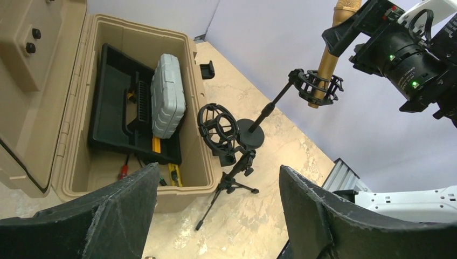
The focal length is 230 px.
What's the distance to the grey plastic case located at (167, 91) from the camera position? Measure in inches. Roughly 19.8 inches from the viewpoint.
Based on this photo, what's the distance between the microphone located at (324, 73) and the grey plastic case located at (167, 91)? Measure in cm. roughly 34.0 centimetres
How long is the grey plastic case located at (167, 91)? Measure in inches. It's 8.3 inches long.
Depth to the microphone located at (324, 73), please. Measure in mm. 490 millimetres or so.
